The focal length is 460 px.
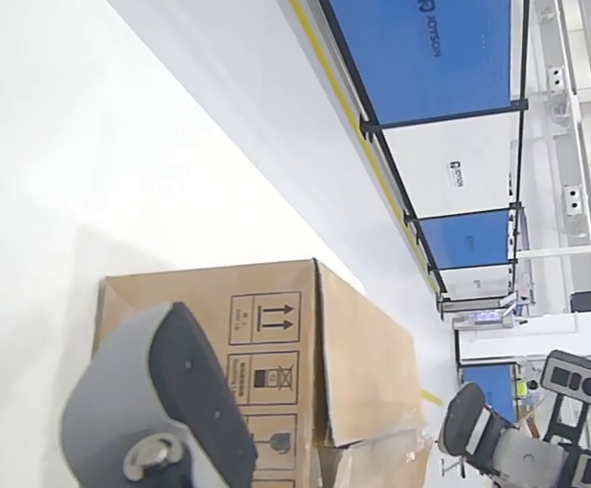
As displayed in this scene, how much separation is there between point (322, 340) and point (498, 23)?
272.2 centimetres

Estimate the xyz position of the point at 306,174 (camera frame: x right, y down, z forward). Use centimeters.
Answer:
(5.9, -34.3, 243.1)

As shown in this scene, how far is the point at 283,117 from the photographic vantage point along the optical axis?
226.4 cm

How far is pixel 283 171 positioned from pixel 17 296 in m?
1.933

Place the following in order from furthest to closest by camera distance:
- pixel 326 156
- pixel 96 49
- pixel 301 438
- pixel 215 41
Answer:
pixel 326 156 > pixel 215 41 > pixel 96 49 > pixel 301 438

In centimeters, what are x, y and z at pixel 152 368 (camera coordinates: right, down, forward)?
(-2.4, 2.1, 8.4)

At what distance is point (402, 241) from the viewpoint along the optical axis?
440.7cm

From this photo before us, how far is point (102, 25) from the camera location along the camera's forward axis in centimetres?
40.4

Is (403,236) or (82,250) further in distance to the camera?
(403,236)

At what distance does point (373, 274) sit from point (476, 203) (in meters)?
1.430

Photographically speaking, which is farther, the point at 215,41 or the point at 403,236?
the point at 403,236

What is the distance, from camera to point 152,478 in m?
0.073

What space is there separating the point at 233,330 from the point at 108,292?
103mm

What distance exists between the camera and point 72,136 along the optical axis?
36.4cm

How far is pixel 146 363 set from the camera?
0.084 metres

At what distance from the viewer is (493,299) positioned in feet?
20.131

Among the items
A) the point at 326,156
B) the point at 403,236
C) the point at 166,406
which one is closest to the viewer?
the point at 166,406

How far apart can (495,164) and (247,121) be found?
2.348 meters

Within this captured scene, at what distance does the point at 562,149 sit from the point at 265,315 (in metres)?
7.589

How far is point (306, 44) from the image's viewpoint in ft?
8.565

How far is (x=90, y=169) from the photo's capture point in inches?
14.72

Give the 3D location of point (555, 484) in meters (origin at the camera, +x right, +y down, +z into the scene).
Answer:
(0.195, 0.186, 0.297)

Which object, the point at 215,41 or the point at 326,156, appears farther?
the point at 326,156
